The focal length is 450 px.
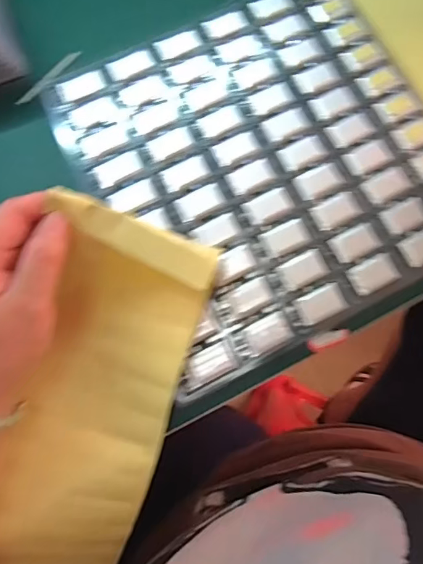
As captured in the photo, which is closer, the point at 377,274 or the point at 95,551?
the point at 377,274

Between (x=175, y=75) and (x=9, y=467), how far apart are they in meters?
0.296

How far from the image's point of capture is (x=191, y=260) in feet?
0.951

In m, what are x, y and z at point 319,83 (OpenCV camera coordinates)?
(0.090, -0.161, 0.327)

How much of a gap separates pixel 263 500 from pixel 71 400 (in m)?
0.147

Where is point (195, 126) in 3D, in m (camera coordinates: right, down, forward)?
(-0.008, -0.125, 0.338)

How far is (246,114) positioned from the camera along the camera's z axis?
33.4 centimetres

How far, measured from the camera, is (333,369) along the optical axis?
40.31 inches

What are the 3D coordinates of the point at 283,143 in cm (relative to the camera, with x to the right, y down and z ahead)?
(5.9, -10.9, 32.5)

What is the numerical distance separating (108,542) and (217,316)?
0.164 metres

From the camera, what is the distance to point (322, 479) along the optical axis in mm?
338

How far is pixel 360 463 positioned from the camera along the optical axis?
0.355m

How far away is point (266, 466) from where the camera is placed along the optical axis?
38.6 centimetres

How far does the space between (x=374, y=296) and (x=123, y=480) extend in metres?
0.206

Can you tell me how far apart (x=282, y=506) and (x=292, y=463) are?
0.066 meters

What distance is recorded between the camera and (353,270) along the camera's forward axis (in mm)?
309

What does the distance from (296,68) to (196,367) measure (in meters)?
0.241

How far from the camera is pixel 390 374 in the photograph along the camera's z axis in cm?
56.2

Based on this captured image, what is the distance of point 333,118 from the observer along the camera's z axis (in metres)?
0.324
